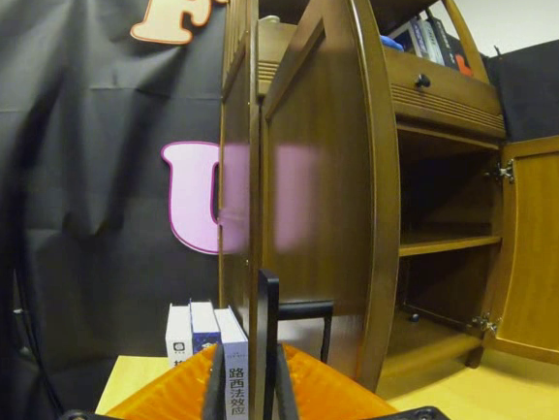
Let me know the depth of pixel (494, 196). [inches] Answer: Approximately 22.0 inches.
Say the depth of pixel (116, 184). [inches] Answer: It's about 24.1 inches away.
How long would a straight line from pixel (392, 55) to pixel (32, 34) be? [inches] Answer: Roughly 26.9 inches.
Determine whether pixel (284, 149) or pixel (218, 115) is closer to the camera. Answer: Pretty sure it's pixel (284, 149).
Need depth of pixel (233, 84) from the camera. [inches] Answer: Around 19.7 inches.
